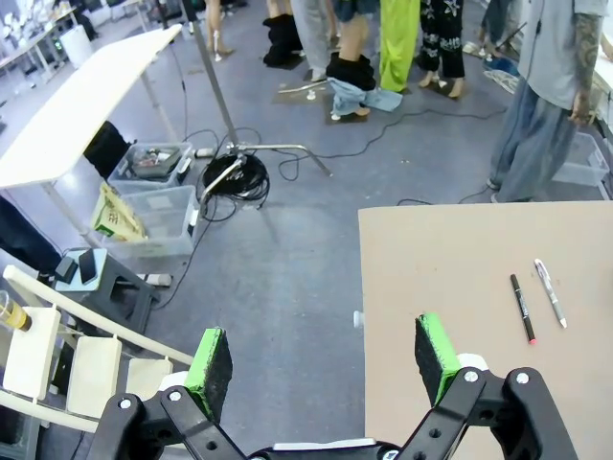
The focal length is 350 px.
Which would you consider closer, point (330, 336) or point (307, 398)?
point (307, 398)

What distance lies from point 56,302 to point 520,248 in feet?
4.076

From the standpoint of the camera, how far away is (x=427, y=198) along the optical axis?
1793 mm

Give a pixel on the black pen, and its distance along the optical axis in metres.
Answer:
[522, 309], 0.498 metres

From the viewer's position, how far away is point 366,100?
7.485 ft

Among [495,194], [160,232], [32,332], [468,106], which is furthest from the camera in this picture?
[468,106]

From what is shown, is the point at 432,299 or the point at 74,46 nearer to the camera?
the point at 432,299

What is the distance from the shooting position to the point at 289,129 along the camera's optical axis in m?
2.289

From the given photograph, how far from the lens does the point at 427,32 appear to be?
6.753 ft

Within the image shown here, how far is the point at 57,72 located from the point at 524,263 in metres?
6.535

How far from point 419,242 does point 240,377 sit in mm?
1073

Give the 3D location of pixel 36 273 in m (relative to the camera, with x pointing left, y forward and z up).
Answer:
(1.879, 1.898, -0.273)

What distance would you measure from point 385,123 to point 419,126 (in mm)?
226

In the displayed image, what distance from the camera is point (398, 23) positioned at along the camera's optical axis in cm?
188.5

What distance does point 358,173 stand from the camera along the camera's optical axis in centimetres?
195.6

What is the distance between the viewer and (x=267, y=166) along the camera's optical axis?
209.7cm

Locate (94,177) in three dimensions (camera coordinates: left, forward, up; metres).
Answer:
(1.666, 2.360, 0.446)

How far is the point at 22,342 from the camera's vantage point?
0.815 metres
